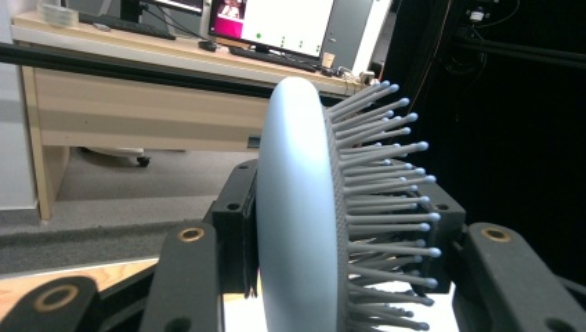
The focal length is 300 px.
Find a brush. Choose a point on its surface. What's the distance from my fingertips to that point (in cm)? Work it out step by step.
Where the fingertips would meet: at (321, 183), depth ≈ 11.2 cm
Brush: at (314, 249), depth ≈ 6.6 cm
Ahead = object depth - fingertip depth = 6.6 - 11.2 = -4.6 cm
Right of the fingertips ≈ -0.6 cm
Down from the fingertips ≈ 1.2 cm
Total distance = √(ahead² + right² + down²) = √((-4.6)² + (-0.6)² + 1.2²) = 4.8 cm
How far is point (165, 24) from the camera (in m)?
1.51
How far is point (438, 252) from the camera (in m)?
0.08
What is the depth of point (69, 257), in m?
1.06
